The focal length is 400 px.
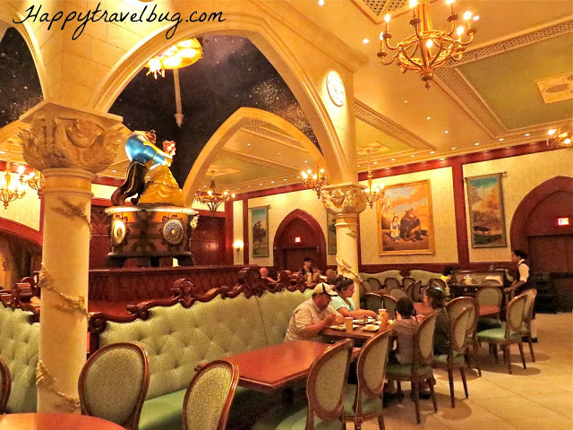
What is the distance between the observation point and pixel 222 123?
788 cm

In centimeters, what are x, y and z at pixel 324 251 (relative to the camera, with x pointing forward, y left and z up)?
(1480, -141, -134)

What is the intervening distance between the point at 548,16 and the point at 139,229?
6140mm

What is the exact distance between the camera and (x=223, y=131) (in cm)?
790

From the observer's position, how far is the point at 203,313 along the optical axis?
377 centimetres

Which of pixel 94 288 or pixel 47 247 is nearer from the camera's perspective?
pixel 47 247

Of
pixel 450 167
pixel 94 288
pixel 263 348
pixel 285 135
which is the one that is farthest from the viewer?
pixel 450 167

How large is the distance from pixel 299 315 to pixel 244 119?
15.3 feet

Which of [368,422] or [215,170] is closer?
[368,422]

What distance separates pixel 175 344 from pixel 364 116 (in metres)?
6.80

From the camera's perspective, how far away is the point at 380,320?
4531 mm

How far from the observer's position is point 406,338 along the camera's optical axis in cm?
392

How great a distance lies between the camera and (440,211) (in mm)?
12180

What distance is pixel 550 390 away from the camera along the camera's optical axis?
15.1ft

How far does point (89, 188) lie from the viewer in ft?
10.5

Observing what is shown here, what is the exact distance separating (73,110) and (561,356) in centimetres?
719

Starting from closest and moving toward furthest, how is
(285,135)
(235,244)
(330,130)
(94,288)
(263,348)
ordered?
(263,348), (94,288), (330,130), (285,135), (235,244)

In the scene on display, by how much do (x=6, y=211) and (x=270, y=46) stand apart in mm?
9970

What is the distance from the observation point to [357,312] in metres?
4.95

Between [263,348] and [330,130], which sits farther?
[330,130]

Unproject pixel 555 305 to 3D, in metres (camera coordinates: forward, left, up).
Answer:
(10.48, -7.06, -2.36)

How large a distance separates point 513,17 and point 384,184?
8.15 m

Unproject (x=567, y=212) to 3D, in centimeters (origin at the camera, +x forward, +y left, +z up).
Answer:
(1068, -750, 6)
